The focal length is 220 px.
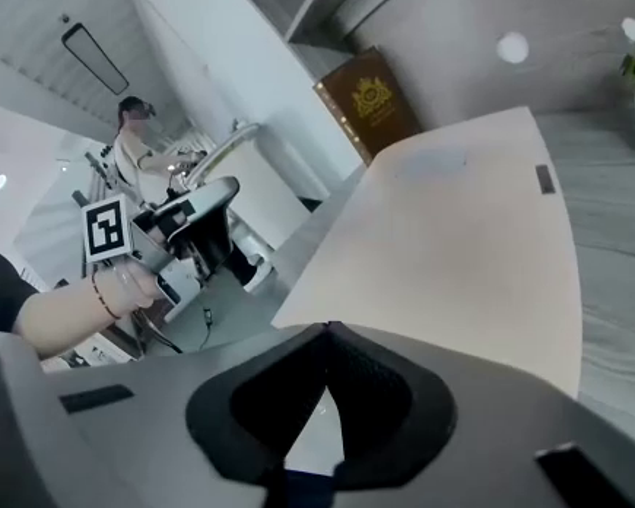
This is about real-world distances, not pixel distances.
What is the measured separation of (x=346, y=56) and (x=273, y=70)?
0.436m

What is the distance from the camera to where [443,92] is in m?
0.312

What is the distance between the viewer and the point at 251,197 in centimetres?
98.4

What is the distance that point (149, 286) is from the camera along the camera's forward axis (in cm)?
22.2

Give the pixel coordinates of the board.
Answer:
[456,235]

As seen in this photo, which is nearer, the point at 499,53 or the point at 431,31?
the point at 499,53

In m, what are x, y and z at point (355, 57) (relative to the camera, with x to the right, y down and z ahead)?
(0.071, -0.369, 0.314)

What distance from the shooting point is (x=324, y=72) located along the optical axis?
1.157 ft

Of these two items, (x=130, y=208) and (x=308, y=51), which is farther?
(x=308, y=51)

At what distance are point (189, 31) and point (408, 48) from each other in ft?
4.266

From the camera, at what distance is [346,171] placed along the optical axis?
91.3cm

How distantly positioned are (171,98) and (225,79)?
337.0 centimetres

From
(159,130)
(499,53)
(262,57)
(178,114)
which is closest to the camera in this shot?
(499,53)

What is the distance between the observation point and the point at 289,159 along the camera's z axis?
52.24 inches

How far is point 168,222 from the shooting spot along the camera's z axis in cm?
21.8

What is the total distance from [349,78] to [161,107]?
4471 mm

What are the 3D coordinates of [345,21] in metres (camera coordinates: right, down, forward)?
(0.052, -0.461, 0.291)

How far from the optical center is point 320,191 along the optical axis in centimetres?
141.8
